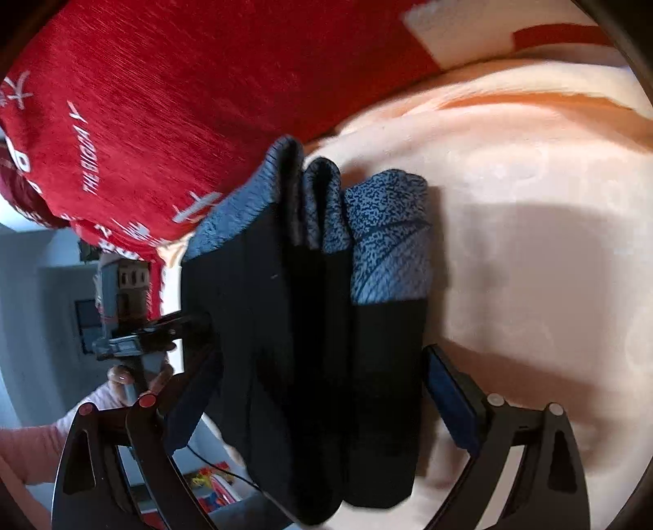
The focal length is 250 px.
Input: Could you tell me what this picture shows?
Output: A two-jawed black gripper is positioned around a folded black and blue-grey piece of fabric on a pale peach sheet, with a fuzzy red blanket beside it and part of a room and a person's hand at the left.
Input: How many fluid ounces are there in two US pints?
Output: 32 fluid ounces
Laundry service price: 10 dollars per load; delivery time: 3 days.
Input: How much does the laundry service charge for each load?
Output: 10 dollars per load
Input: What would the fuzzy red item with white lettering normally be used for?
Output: Keeping someone warm
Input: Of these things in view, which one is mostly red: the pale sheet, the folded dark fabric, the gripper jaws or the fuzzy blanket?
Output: Blanket
Input: Tell me which of the peach sheet near 531,245 and the surface at 165,323 sits nearer to the lens. Reply in plain English.
Output: The peach sheet near 531,245 is closer.
